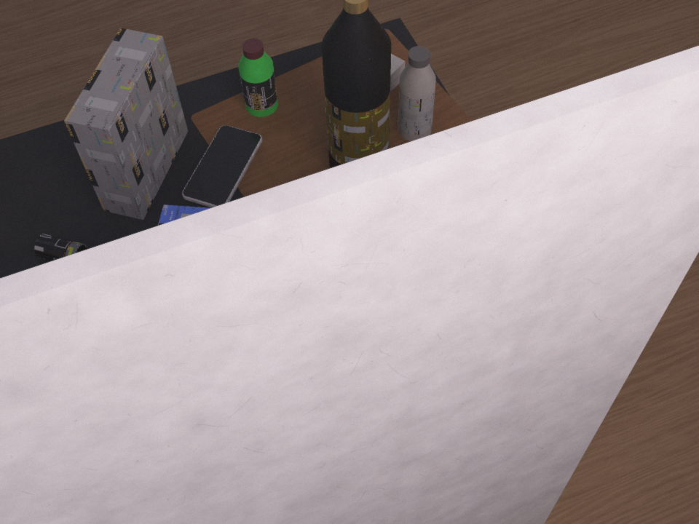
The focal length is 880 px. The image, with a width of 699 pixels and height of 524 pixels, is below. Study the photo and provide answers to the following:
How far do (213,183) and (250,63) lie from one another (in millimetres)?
182

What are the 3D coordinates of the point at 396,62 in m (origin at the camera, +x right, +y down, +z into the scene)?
(0.072, -0.309, 1.365)

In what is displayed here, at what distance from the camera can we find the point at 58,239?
3.964 feet

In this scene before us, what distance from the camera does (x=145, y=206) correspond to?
4.129 feet

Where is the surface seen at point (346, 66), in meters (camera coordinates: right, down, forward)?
(-0.003, -0.241, 1.087)

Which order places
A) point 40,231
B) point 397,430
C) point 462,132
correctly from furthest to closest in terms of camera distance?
point 40,231 > point 397,430 > point 462,132

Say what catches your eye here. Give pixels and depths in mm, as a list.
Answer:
- phone [222,167]: 1297 mm
- box [129,123]: 1147 mm

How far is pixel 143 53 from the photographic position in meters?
1.167

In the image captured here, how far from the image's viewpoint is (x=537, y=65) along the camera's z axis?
8.571 ft

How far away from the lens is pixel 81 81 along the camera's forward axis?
8.590 feet

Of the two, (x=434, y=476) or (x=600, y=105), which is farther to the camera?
(x=434, y=476)

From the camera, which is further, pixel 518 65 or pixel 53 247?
pixel 518 65

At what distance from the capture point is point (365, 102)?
113.9 cm

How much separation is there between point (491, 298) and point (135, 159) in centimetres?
60.2

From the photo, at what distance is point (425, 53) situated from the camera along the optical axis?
3.965 feet

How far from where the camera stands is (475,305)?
0.788 metres

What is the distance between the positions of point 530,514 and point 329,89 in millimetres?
877

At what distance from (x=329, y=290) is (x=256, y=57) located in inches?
27.20
